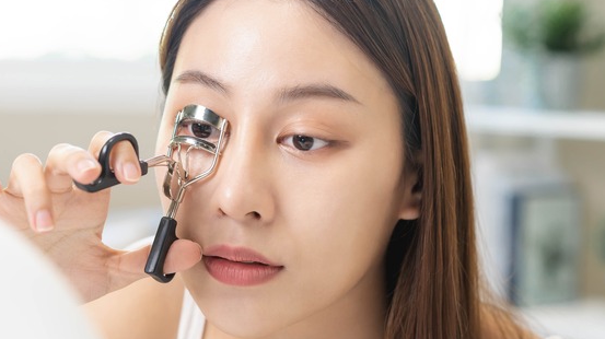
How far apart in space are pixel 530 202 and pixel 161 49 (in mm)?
1492

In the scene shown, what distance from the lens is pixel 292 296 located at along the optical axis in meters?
0.96

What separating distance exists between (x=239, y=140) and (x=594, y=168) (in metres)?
1.89

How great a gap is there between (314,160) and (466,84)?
1.64m

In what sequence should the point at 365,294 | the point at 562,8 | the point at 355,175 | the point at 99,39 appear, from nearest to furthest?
the point at 355,175 < the point at 365,294 < the point at 562,8 < the point at 99,39

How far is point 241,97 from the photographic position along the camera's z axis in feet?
3.09

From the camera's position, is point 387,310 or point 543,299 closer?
point 387,310

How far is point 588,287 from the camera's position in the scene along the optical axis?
8.74ft

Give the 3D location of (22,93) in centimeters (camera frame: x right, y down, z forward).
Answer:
(-79, -21, 249)

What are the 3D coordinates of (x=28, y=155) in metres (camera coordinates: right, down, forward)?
(-0.28, -0.01, 0.91)

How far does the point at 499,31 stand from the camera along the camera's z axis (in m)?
2.54

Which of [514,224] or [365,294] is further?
[514,224]

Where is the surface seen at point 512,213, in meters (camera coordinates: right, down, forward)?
(0.57, 0.12, 2.42)

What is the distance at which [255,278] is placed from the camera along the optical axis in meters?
0.94

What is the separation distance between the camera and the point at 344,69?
3.22ft

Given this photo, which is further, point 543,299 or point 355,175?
point 543,299

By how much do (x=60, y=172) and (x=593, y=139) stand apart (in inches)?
78.7

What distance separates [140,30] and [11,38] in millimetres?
408

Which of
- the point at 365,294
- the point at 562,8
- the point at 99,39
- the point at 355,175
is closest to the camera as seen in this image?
the point at 355,175

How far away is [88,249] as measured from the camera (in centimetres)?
105

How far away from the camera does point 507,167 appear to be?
8.19 feet

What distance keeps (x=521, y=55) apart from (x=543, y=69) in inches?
2.7

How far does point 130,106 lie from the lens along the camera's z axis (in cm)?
265
